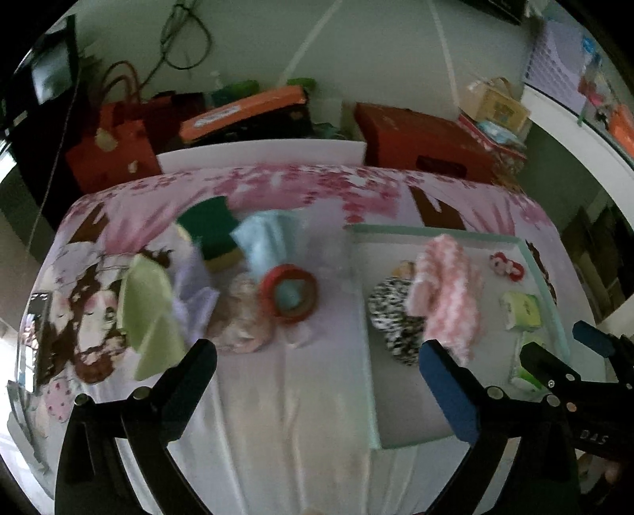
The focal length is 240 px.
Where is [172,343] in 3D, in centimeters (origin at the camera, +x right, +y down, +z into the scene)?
(-13.4, 6.7, 19.4)

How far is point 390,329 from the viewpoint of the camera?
199 mm

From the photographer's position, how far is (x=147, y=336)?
18.5 cm

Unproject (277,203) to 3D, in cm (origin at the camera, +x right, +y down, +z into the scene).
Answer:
(-5.5, -9.8, 33.1)

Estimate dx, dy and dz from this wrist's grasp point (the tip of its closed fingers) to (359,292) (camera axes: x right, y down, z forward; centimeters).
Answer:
(4.0, -1.7, 9.1)

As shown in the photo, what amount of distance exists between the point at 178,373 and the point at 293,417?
0.138m

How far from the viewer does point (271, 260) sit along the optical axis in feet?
0.691

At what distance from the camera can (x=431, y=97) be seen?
1.762 ft

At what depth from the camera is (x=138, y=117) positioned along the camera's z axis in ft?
1.009

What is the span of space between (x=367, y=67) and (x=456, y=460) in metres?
0.811

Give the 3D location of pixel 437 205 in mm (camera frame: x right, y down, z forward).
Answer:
(200, -111, 354)

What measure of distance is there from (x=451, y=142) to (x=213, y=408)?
64.7cm

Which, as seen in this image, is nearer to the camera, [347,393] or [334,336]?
[347,393]

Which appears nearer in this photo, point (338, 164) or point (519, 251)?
point (519, 251)

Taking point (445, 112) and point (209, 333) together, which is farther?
point (445, 112)

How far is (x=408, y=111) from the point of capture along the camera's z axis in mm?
560

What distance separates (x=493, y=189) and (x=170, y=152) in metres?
0.674

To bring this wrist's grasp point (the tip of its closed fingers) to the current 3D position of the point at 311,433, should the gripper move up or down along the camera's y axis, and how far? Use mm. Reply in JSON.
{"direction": "down", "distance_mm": 99}

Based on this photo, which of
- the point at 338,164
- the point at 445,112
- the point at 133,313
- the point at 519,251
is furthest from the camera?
the point at 445,112

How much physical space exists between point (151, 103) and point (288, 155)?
35.6 centimetres

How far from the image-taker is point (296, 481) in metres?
0.144

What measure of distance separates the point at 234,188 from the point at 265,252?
7.65 inches

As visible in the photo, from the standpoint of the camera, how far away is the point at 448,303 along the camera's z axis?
18.8cm

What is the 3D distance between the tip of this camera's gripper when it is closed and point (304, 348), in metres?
0.093

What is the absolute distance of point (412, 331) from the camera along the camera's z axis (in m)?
0.199

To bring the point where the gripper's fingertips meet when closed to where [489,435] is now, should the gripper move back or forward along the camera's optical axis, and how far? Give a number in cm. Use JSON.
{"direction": "back", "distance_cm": 8.4}

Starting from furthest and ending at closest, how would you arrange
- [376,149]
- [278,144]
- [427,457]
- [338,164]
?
[376,149], [338,164], [278,144], [427,457]
